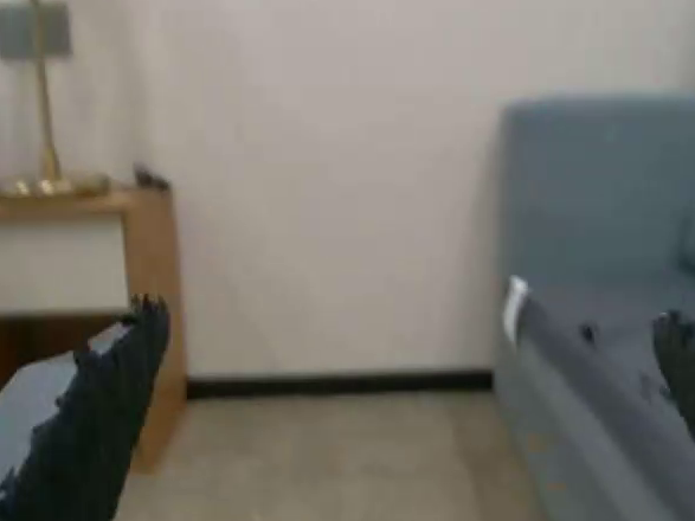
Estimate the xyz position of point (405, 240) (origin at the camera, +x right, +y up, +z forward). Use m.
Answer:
(0.148, 0.036, 1.470)

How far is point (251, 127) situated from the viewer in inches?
56.84

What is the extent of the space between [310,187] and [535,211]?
54.4 centimetres

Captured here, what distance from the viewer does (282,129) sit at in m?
1.444

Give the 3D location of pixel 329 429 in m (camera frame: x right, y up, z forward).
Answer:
(-0.043, -0.305, 1.360)

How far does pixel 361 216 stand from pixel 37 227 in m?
0.723

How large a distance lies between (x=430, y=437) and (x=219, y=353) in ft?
1.890

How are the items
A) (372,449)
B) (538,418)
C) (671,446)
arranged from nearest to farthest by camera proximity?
(671,446)
(538,418)
(372,449)

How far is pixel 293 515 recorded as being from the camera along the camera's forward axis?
1.065 meters

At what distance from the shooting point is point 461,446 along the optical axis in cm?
126.3

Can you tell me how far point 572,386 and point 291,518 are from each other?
1.770ft

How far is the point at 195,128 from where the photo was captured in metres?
1.445

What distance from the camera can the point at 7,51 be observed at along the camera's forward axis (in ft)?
4.653

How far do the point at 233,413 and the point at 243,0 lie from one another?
0.759 metres

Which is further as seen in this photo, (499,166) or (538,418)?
(499,166)

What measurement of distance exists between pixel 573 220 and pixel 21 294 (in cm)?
116.9

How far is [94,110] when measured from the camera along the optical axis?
1.443 meters

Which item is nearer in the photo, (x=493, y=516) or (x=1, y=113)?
(x=493, y=516)

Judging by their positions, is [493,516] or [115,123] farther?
[115,123]

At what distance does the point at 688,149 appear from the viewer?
4.133 feet

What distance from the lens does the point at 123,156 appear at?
57.24 inches

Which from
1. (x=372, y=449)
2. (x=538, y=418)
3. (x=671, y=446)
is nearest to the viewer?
(x=671, y=446)

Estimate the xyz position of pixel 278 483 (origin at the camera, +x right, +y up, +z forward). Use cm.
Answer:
(-14.2, -34.6, 116.3)
